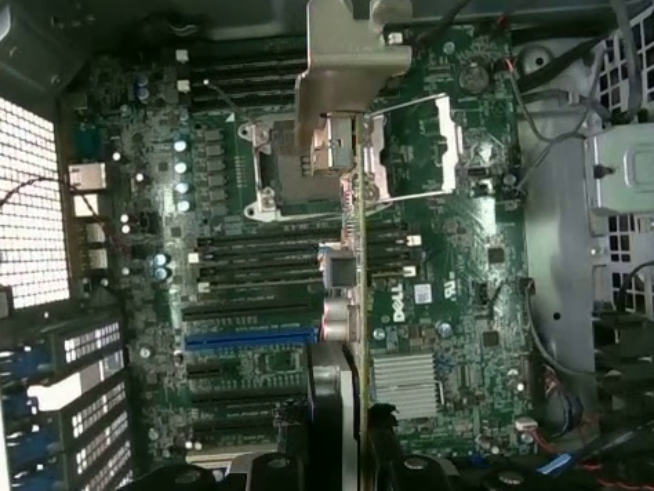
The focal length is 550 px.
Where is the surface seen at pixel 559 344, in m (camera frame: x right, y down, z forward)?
(0.169, 0.072, 0.398)

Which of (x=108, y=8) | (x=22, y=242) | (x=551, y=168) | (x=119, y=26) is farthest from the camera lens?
(x=551, y=168)

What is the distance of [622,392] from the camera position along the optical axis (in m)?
0.318

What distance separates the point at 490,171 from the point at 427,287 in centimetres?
9.0

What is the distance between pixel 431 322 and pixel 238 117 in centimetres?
19.6

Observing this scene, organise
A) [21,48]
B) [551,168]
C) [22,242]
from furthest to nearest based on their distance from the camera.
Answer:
[551,168], [22,242], [21,48]

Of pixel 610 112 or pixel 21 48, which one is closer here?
pixel 21 48

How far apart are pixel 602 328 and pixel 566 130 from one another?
14.7cm

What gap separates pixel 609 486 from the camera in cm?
33.3

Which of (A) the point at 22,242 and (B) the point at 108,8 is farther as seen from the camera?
(B) the point at 108,8

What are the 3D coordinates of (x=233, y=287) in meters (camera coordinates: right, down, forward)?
(-0.065, 0.029, 0.373)

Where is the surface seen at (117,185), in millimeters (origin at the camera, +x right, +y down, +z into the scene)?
(-145, -42, 373)

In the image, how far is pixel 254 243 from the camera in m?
0.375

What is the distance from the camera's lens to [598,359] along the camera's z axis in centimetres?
34.0

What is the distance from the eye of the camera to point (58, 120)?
0.344 m

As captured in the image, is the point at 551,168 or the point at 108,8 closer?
the point at 108,8

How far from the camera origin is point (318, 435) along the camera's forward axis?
138 millimetres

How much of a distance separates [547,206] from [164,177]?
0.894 ft

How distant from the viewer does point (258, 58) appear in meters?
0.376

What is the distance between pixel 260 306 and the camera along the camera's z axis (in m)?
0.376

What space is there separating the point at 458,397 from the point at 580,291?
11.9 centimetres

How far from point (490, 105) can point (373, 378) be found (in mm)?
207

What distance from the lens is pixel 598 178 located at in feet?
1.000
